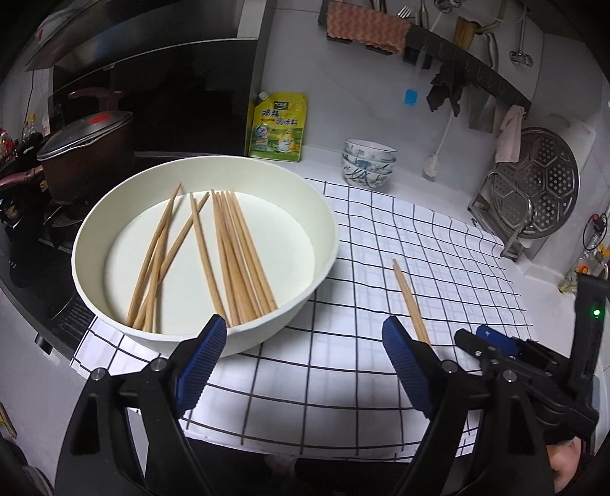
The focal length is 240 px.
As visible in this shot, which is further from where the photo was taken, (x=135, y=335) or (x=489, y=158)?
(x=489, y=158)

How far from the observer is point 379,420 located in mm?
168

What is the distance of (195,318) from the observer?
0.192 metres

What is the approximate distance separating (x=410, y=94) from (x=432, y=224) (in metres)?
0.294

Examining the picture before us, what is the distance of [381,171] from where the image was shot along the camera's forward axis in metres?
0.441

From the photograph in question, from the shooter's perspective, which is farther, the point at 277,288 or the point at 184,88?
the point at 184,88

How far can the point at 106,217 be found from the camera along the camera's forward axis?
0.692 ft

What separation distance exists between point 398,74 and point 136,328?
667 mm

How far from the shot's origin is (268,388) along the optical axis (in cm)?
17.9

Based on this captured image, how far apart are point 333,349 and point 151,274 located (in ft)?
0.657

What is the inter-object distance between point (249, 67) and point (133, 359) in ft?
1.734

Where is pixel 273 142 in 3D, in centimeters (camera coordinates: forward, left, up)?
(51.3, 7.4, 27.3)

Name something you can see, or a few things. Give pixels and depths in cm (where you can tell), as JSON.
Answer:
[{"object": "cream bowl", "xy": [267, 332]}, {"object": "lidded pot", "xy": [84, 153]}, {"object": "checked cloth", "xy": [400, 229], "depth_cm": 40.8}, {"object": "yellow pouch", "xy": [278, 126], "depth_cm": 50.0}, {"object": "metal steamer rack", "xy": [534, 183]}]

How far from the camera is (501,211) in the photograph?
456mm

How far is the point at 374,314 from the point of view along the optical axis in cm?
26.0

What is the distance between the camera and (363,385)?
0.195 m

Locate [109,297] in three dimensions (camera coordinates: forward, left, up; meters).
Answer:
(0.178, 0.204, -0.044)
